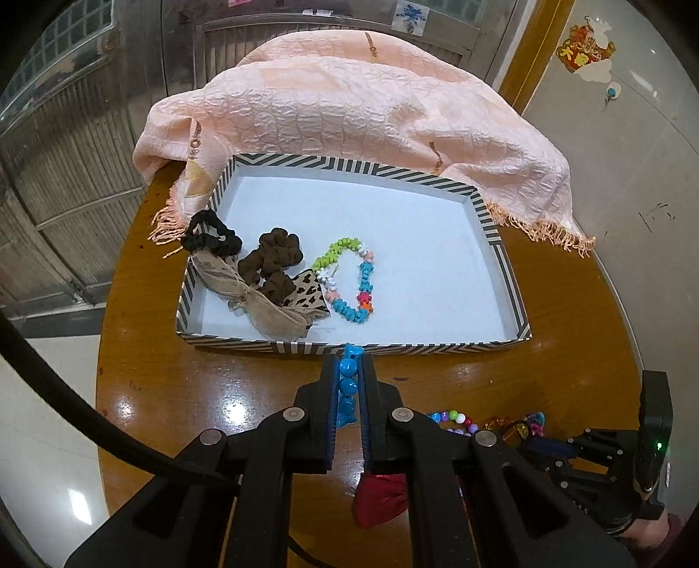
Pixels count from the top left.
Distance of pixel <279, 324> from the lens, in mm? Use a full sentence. Pixel <279, 324> is at a depth of 197 mm.
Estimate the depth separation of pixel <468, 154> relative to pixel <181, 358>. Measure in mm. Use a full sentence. Measured from the camera, pixel <468, 154> sits behind pixel <181, 358> by 152 mm.
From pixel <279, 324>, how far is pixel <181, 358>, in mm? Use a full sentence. Measured point to point, pixel <279, 324> and pixel <181, 358> are 100 mm apart.
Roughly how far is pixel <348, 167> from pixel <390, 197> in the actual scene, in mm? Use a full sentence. Pixel <348, 167> and pixel <390, 197> are 67 mm apart.
